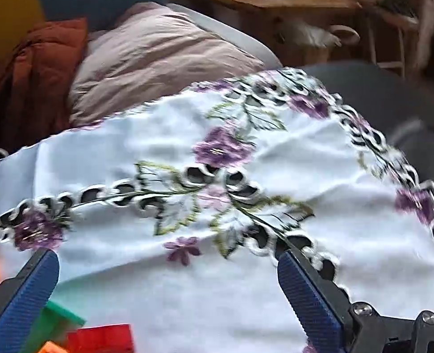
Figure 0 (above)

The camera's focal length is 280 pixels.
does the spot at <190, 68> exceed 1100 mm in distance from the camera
No.
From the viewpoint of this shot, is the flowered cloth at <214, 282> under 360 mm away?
Yes.
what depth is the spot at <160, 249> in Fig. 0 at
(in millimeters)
Around 216 mm.
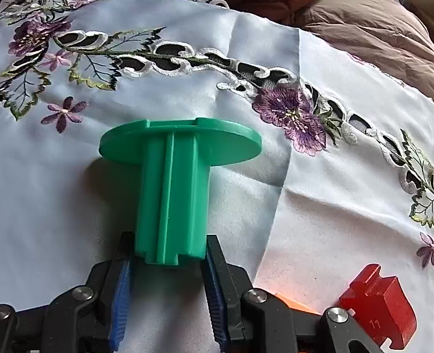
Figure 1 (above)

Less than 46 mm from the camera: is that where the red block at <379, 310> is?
No.
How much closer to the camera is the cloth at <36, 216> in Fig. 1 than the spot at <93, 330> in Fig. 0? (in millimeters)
32 mm.
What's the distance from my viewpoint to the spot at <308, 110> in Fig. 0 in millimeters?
Around 343 mm.
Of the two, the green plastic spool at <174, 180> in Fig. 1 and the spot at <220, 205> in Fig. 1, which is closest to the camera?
The green plastic spool at <174, 180> in Fig. 1.
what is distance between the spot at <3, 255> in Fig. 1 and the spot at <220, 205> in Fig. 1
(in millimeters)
Around 110 mm.
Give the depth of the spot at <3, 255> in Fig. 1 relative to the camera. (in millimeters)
Around 95 mm.
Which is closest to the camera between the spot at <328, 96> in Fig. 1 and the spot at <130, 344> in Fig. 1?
The spot at <130, 344> in Fig. 1.
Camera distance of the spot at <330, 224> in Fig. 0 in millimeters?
Around 230 mm.
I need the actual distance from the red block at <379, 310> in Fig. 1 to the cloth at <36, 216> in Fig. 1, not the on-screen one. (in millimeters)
Around 169 mm.
